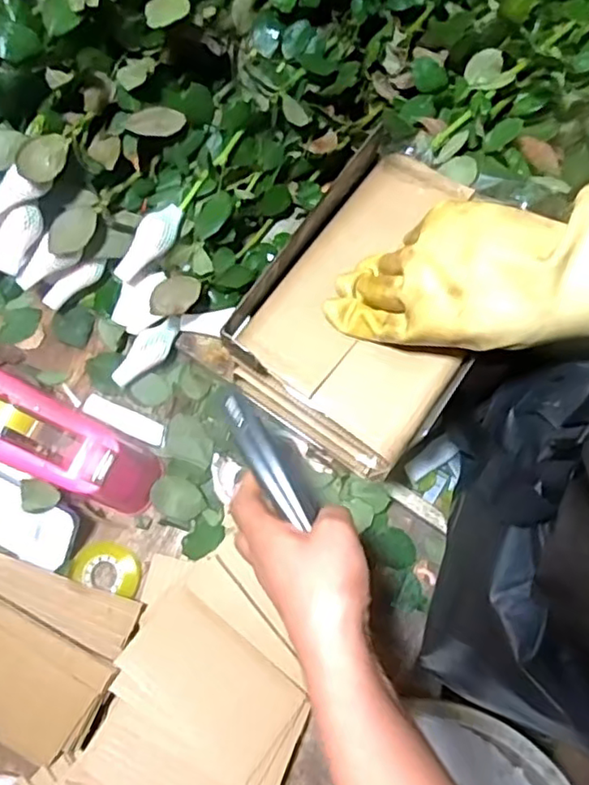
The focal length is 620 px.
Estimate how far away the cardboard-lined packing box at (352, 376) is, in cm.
46.0
